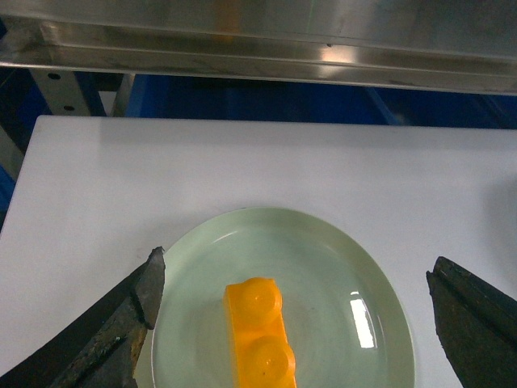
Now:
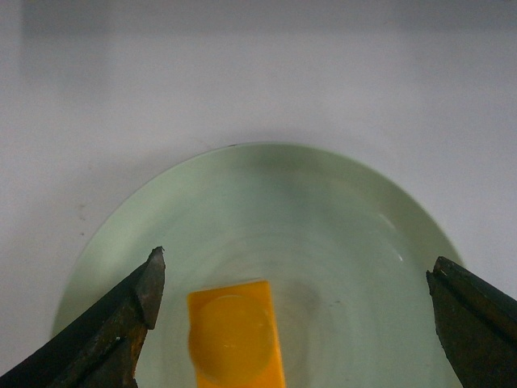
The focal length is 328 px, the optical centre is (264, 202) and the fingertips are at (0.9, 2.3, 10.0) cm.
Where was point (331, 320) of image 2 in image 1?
[310, 320]
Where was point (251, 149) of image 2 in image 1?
[255, 211]
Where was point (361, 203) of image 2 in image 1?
[327, 247]
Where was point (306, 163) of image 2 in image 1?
[291, 221]
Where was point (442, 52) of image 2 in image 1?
[363, 159]
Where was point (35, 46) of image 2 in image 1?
[109, 150]
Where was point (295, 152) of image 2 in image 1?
[283, 214]
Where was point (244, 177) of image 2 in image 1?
[250, 229]
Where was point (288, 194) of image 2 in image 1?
[279, 241]
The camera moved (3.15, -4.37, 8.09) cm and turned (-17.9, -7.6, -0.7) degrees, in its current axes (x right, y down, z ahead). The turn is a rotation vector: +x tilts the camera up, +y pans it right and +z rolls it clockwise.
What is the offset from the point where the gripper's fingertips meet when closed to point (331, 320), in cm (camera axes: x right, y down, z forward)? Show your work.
In image 1: (310, 320)
Lens distortion: small
Corrected for the turn = (310, 320) rotated by (17.9, 7.6, 0.7) degrees = (351, 215)
Parallax in y = 215 − 320 = -105 px
Pixels from centre = 215 − 202 = 13 px
Depth = (focal length × move down − pixels from centre × move ahead) / parallax = (328 × (-4.37) − 13 × 8.09) / (-105) = (-1433.36 − 105.17) / (-105) = -1538.53 / (-105) = 14.7 cm
Right of the camera = (x − centre x) × depth / focal length = (331 − 264) × 14.7 / 328 = 3.0 cm
Down from the camera = (y − centre y) × depth / focal length = (320 − 202) × 14.7 / 328 = 5.3 cm
From the fingertips = (right, down, depth) − fingertips = (3.0, 5.3, 14.7) − (0.9, 2.3, 10.0) = (2.1, 3.0, 4.7) cm
Between the fingers? no
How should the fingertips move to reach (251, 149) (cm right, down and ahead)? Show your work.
In image 1: (255, 211)
Lens distortion: small
Corrected for the turn = (255, 211) rotated by (17.9, 7.6, 0.7) degrees = (300, 106)
Parallax in x = 300 − 251 = 49 px
Pixels from centre = 300 − 264 = 36 px
Depth = (focal length × move right − pixels from centre × move ahead) / parallax = (328 × 3.15 − 36 × 8.09) / 49 = (1033.2 − 291.24) / 49 = 741.96 / 49 = 15.1 cm
Right of the camera = (x − centre x) × depth / focal length = (251 − 264) × 15.1 / 328 = -0.6 cm
Down from the camera = (y − centre y) × depth / focal length = (149 − 202) × 15.1 / 328 = -2.4 cm
From the fingertips = (right, down, depth) − fingertips = (-0.6, -2.4, 15.1) − (0.9, 2.3, 10.0) = (-1.5, -4.7, 5.1) cm
Between the fingers? no
